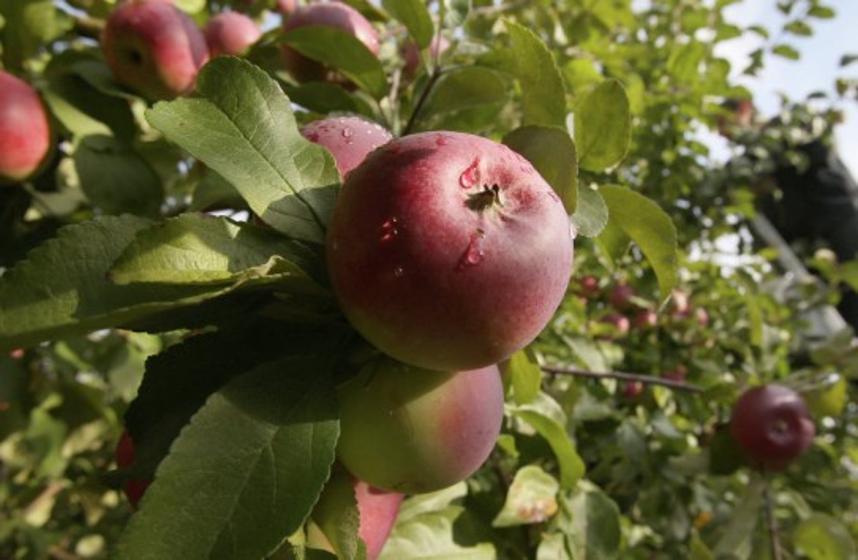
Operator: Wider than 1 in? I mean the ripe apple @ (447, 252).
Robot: yes
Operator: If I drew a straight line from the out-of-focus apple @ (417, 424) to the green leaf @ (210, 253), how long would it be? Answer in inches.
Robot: 4.0
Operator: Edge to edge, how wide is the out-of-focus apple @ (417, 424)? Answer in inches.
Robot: 2.4
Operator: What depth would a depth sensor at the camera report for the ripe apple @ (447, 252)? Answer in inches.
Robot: 14.0
